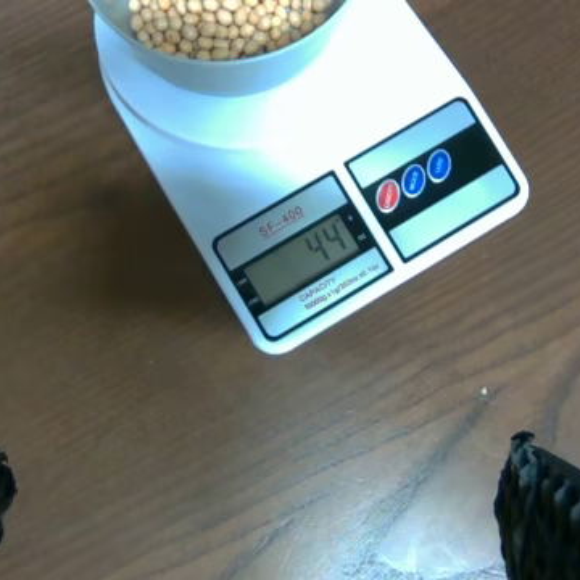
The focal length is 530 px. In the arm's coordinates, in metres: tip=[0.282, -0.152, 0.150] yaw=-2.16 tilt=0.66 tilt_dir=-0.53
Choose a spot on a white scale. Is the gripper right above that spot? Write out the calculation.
White scale: pixel (337, 176)
Where the gripper would land: (268, 428)
Offset right in the image ≈ 0.032 m
Offset up in the image ≈ 0.116 m
Image right, in the arm's axes = (cos(yaw), sin(yaw)) = (cos(-2.16), sin(-2.16)) = (-0.556, -0.831)
Image up, in the arm's axes = (-sin(yaw), cos(yaw)) = (0.831, -0.556)
Move = offset right · image right + offset up · image up = 0.032 · (-0.556, -0.831) + 0.116 · (0.831, -0.556) = (0.079, -0.091) m
Goal = tip + move = (0.282, -0.152) + (0.079, -0.091) = (0.361, -0.243) m
Length of the move = √(0.079² + (-0.091)²) = 0.121 m
Lined up (within 0.02 m)? 0.121 ≥ 0.02, so no
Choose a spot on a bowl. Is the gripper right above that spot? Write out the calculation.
Bowl: pixel (250, 74)
Where the gripper would land: (268, 428)
Offset right in the image ≈ -0.007 m
Offset up in the image ≈ 0.138 m
Image right, in the arm's axes = (cos(yaw), sin(yaw)) = (cos(-2.16), sin(-2.16)) = (-0.556, -0.831)
Image up, in the arm's axes = (-sin(yaw), cos(yaw)) = (0.831, -0.556)
Move = offset right · image right + offset up · image up = -0.007 · (-0.556, -0.831) + 0.138 · (0.831, -0.556) = (0.119, -0.071) m
Goal = tip + move = (0.282, -0.152) + (0.119, -0.071) = (0.401, -0.223) m
Length of the move = √(0.119² + (-0.071)²) = 0.139 m
Lined up (within 0.02 m)? 0.139 ≥ 0.02, so no
